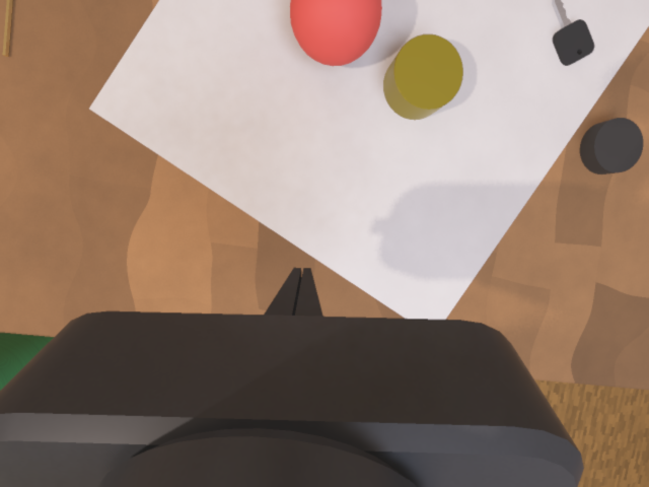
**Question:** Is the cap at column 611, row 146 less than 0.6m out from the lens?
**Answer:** Yes

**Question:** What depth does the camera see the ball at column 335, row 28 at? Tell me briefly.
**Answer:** Around 0.184m.

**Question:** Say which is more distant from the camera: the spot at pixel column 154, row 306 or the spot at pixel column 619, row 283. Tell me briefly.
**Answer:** Probably the spot at pixel column 619, row 283.

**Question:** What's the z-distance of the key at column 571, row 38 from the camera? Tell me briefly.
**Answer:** I'd estimate 0.245m.

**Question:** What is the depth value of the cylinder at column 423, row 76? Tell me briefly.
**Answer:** I'd say 0.214m.

